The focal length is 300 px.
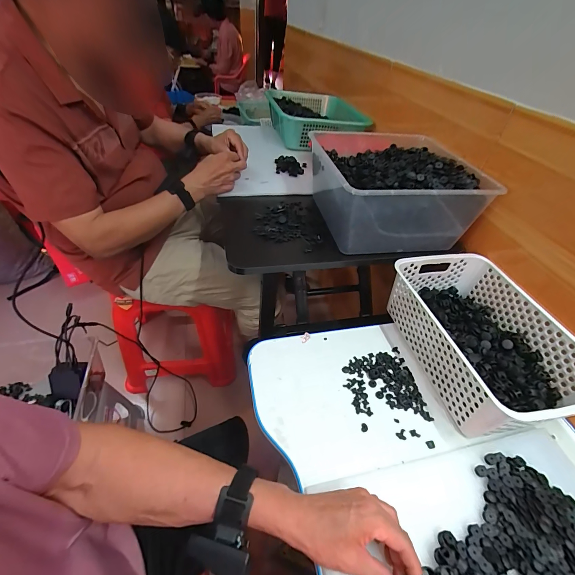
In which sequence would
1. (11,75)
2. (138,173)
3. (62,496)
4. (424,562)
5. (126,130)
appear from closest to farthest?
(62,496)
(424,562)
(11,75)
(138,173)
(126,130)

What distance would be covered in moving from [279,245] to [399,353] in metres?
0.304

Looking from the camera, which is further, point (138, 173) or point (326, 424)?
point (138, 173)

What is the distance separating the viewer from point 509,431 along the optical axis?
0.446 meters

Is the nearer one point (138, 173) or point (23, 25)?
point (23, 25)

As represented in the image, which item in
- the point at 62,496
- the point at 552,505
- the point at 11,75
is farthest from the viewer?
the point at 11,75

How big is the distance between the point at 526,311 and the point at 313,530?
0.490 m

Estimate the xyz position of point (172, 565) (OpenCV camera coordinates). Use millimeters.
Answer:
(-184, 448, 483)

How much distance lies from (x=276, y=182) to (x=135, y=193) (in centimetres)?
34.0

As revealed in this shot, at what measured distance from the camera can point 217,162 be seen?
666mm

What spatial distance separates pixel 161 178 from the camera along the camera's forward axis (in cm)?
76.2

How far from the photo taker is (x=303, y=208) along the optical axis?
0.716m

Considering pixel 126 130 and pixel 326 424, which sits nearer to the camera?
pixel 326 424

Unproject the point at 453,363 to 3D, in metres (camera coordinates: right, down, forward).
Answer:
(0.246, 0.113, 0.445)

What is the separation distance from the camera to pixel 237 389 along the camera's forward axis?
1.170 meters

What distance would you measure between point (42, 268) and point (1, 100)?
4.671 ft

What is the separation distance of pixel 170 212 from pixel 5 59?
13.53 inches

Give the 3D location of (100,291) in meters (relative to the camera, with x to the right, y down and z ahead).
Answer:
(-0.966, 0.019, 1.554)

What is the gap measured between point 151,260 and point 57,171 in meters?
0.258

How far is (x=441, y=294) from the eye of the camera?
62.5 centimetres

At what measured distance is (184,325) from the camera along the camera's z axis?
1384 millimetres

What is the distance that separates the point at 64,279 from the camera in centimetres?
152.2

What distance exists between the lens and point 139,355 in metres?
1.040
